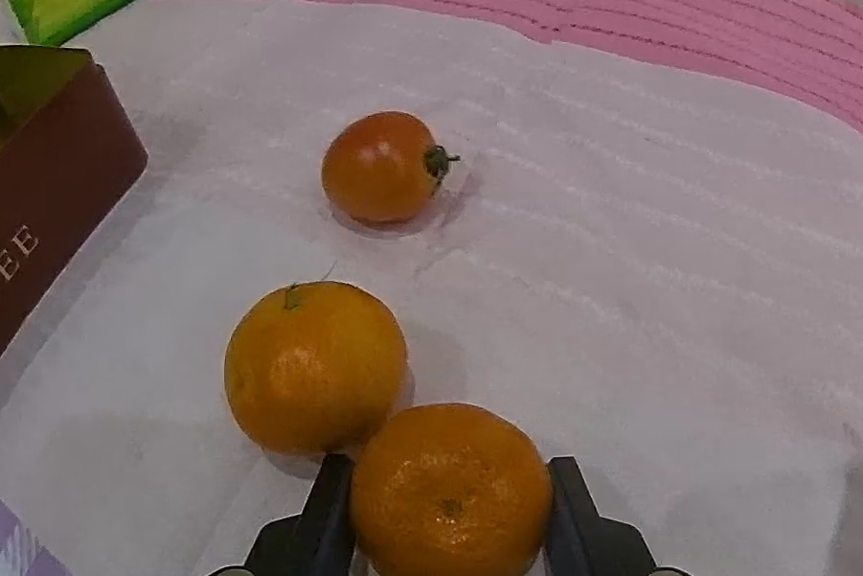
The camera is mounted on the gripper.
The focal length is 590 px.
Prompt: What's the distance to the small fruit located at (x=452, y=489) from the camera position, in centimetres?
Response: It's about 10.0 centimetres away.

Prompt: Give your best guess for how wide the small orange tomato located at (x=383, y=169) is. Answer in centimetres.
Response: My estimate is 3.3 centimetres.

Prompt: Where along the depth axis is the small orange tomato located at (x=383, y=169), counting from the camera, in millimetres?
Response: The camera is 156 millimetres from the small orange tomato located at (x=383, y=169).

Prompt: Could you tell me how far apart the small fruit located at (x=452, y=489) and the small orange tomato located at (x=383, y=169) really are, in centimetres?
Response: My estimate is 9.1 centimetres.

